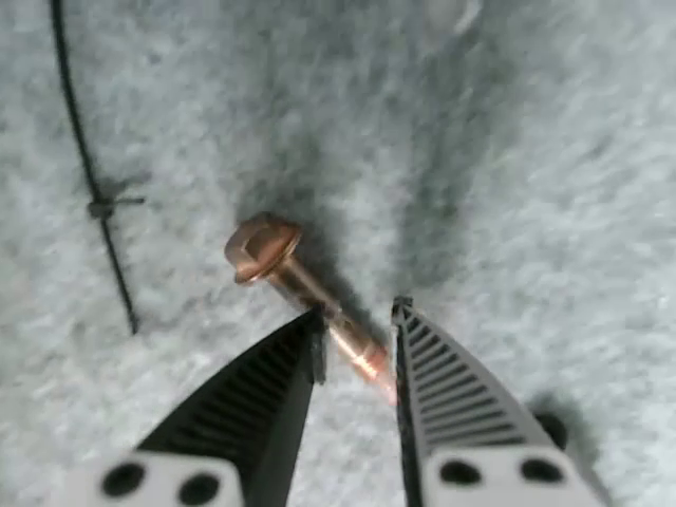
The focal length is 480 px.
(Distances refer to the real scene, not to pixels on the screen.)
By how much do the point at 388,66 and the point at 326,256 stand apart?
4.8 cm

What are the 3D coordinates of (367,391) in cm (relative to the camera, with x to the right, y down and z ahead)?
(0.8, 4.0, 13.7)

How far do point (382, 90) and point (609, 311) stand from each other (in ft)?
0.29

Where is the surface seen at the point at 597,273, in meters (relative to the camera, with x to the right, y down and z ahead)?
(0.069, 0.006, 0.128)

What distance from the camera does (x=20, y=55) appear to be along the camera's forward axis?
4.09 inches

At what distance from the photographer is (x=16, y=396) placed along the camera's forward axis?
0.13m

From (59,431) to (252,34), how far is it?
12.0cm

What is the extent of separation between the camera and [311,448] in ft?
0.47

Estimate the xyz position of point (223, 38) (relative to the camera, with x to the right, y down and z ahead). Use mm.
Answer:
(-25, -47, 105)

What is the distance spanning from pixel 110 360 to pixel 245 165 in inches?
2.58

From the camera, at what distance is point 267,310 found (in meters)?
0.13

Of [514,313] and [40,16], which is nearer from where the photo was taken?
[40,16]

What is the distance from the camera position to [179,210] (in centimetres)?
11.7

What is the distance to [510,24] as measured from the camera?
0.350 ft

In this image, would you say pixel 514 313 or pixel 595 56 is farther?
pixel 514 313

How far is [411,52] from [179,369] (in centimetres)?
10.0

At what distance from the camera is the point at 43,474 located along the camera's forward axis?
5.54 inches

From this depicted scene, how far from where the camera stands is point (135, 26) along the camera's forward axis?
4.07 inches

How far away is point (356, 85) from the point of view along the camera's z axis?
0.359 ft

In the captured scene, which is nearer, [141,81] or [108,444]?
[141,81]

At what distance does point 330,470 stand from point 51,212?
10.5 centimetres
